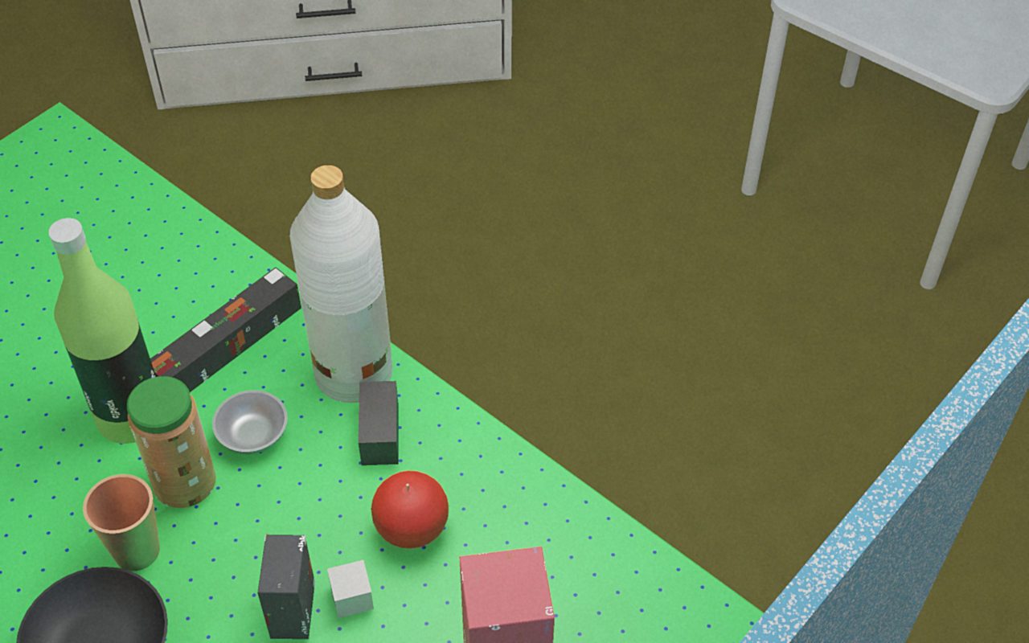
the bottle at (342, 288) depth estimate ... 1.45 m
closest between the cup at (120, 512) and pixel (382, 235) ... The cup at (120, 512)
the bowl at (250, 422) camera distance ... 1.58 m
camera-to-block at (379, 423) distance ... 1.53 m
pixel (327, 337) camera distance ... 1.51 m
